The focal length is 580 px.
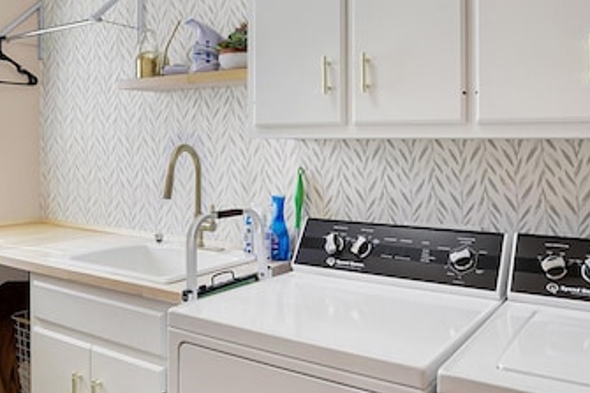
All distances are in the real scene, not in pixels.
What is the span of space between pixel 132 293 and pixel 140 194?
1.00 m

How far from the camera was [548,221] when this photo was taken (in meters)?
1.77

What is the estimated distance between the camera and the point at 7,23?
303 centimetres

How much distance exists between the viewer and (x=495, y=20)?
4.83 feet

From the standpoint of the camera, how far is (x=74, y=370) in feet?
6.88

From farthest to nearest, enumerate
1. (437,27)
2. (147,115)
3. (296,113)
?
(147,115) > (296,113) > (437,27)

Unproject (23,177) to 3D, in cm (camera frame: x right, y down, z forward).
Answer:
(-148, -11, 317)

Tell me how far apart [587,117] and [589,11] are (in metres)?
0.25

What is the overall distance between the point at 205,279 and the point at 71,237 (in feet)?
3.95

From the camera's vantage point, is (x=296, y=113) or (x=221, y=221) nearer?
(x=296, y=113)

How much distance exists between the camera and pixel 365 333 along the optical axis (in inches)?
54.2

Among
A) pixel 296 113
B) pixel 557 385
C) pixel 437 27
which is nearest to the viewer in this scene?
pixel 557 385

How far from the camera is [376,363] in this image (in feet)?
3.99

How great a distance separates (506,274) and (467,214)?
294 millimetres

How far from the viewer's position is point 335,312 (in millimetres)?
1548

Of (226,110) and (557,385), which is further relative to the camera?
(226,110)

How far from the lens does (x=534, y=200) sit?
1788mm

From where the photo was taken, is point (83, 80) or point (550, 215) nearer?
point (550, 215)

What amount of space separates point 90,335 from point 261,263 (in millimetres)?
632

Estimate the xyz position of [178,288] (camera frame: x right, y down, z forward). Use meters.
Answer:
(-0.35, 0.27, 1.79)

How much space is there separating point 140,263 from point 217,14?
1120mm

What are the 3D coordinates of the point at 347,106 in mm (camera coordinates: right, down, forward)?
(161, -276, 1757)

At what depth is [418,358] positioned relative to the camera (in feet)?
3.99
